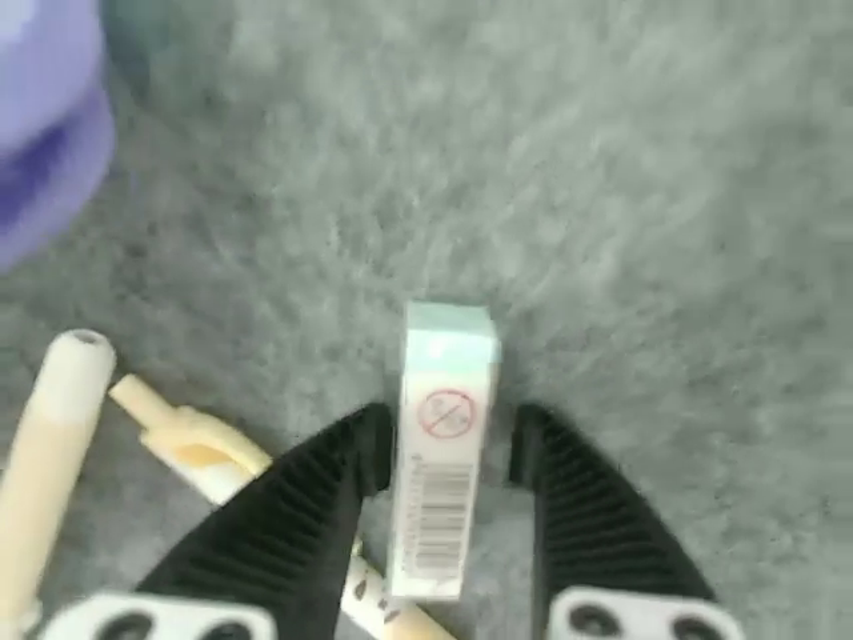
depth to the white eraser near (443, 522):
121 millimetres.
